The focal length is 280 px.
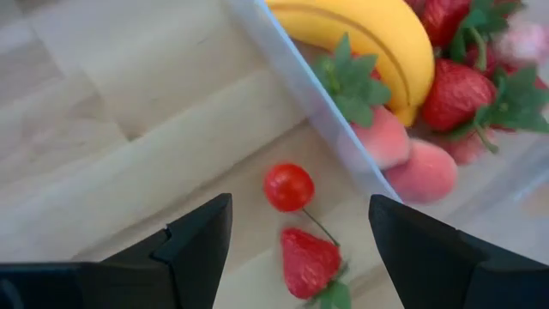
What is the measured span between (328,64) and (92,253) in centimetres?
15.1

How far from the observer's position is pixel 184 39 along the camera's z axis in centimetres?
14.2

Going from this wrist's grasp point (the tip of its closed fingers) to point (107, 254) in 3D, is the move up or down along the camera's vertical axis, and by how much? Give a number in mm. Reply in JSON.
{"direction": "down", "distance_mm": 32}

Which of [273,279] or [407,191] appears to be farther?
[273,279]

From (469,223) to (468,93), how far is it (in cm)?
9.4

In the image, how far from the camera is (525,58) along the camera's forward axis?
0.428 feet

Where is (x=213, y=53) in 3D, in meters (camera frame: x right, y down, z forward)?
(-0.033, -0.054, 0.145)

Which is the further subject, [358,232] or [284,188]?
[358,232]

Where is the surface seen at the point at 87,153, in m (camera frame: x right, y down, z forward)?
(-0.096, -0.002, 0.140)

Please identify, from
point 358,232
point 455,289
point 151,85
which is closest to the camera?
point 455,289

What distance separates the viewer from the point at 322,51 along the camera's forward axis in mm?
142

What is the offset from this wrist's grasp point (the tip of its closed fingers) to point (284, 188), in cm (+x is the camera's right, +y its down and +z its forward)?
(-0.6, -0.4, 3.2)

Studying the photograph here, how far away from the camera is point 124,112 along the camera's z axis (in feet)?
0.46

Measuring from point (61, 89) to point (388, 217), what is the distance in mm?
160

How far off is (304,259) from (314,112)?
0.07 meters

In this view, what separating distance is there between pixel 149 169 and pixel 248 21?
9.3cm

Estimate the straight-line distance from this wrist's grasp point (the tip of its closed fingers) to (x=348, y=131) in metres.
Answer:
0.04

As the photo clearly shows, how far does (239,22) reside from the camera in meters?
0.14

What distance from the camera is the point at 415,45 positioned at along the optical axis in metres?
0.12

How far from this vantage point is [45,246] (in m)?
0.14

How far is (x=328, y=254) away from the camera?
14.1 centimetres

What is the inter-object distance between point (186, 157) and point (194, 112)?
0.080 feet

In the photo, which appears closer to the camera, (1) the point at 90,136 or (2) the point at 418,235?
(2) the point at 418,235

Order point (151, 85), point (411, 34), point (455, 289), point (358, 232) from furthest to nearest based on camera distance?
point (358, 232)
point (151, 85)
point (411, 34)
point (455, 289)

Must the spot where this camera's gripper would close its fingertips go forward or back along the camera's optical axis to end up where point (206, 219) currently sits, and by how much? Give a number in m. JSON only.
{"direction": "back", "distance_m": 0.029}

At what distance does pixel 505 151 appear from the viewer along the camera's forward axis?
17.8cm

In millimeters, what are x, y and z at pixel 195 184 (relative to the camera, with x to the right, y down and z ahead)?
(-44, 14, 148)
